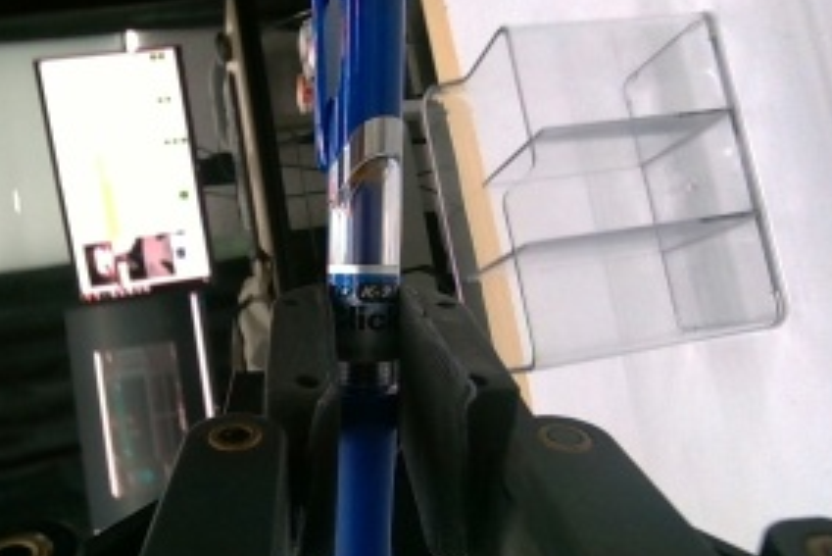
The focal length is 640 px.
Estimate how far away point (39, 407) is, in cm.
203.9
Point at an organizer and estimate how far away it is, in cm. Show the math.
Location: (586, 122)
Edges: (567, 25), (630, 351)
Size in pixels = sqrt((630 - 567)^2 + (351 - 25)^2) = 332 px
Real size: about 12.5 cm
Distance from the camera = focal length * real size / size in pixels = 640 * 12.5 / 332 = 24.1 cm
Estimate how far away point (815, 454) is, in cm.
23.3
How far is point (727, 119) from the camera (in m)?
0.246
